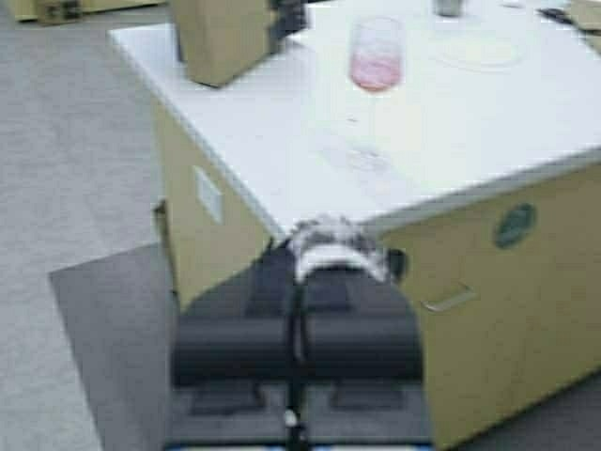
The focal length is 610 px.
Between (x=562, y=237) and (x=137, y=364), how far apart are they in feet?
3.85

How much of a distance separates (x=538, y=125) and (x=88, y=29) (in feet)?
11.94

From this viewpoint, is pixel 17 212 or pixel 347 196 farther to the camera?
pixel 17 212

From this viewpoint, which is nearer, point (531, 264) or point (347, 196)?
point (347, 196)

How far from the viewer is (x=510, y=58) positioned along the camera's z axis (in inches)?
52.63

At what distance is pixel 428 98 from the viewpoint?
3.847 feet

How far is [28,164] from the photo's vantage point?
2.58 m

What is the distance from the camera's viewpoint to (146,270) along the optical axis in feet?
6.62

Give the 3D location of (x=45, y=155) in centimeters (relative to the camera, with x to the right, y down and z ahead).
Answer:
(-122.7, -25.9, 264.5)

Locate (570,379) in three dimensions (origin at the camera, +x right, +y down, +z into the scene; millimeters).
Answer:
(664, 446, 1623)

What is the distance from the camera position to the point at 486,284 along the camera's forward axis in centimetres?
113.9

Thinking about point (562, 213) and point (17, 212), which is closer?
point (562, 213)

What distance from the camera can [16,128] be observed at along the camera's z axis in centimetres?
285.2

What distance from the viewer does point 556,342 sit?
4.778 feet

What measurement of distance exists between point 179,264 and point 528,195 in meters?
0.93

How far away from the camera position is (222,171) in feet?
3.16

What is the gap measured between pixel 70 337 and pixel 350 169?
1229mm
